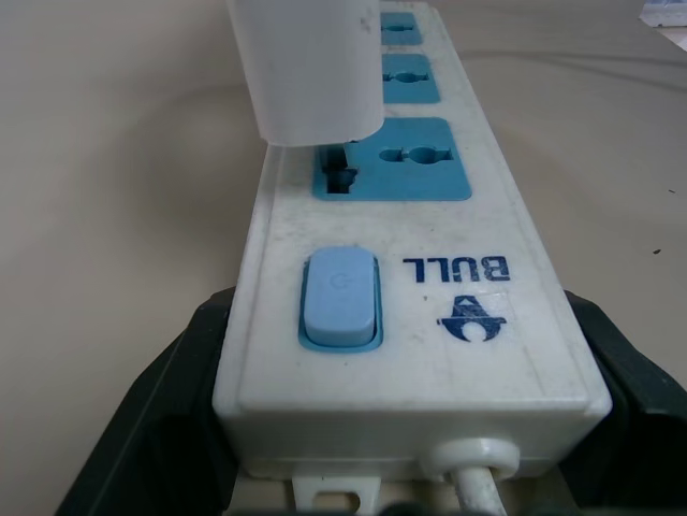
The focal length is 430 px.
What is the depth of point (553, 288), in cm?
7.0
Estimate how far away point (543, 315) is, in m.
0.07
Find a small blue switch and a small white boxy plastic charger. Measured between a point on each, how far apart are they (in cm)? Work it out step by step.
Small blue switch: pixel (339, 282), depth ≈ 6.8 cm
Small white boxy plastic charger: pixel (404, 344), depth ≈ 6.4 cm
Difference across the image ≈ 1.3 cm
Depth difference = 6.8 − 6.4 = 0.4 cm
Distance = √(difference across the image² + depth difference²) = √(1.3² + 0.4²) = 1.4 cm
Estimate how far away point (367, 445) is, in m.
0.07
